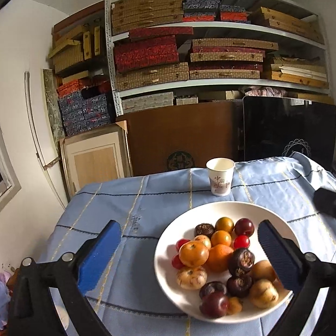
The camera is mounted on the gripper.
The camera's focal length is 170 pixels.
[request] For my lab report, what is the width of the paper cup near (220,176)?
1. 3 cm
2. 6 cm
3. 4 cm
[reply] 2
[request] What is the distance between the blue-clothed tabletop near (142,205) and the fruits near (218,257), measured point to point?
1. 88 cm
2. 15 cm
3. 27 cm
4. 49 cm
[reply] 3
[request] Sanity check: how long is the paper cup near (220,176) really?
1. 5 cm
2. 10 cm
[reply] 2
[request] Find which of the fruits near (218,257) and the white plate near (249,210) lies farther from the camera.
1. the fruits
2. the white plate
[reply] 2
